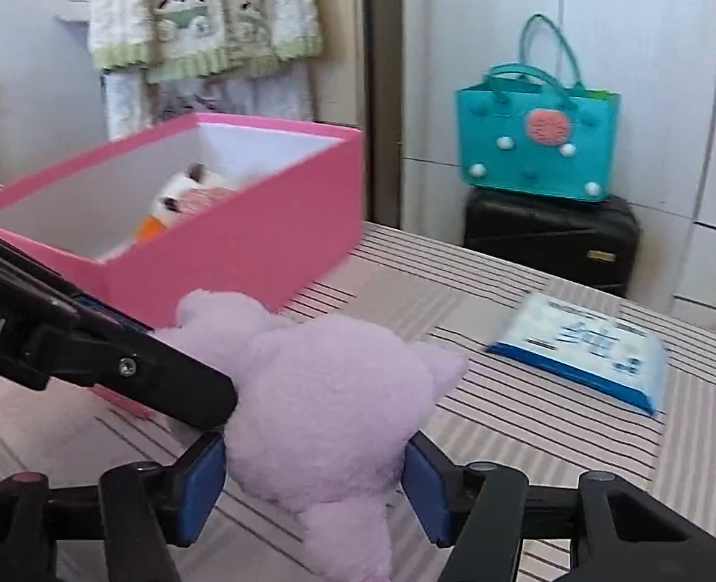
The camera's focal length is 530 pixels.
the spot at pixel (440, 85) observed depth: 113.8 centimeters
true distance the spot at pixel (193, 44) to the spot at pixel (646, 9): 94.9 centimeters
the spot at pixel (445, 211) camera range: 128.4 centimeters
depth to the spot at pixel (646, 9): 85.6 centimeters
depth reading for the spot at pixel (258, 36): 115.0 centimeters
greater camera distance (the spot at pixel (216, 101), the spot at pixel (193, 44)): the spot at pixel (216, 101)
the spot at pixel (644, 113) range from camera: 96.3 centimeters
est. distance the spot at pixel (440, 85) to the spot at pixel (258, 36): 44.2 centimeters
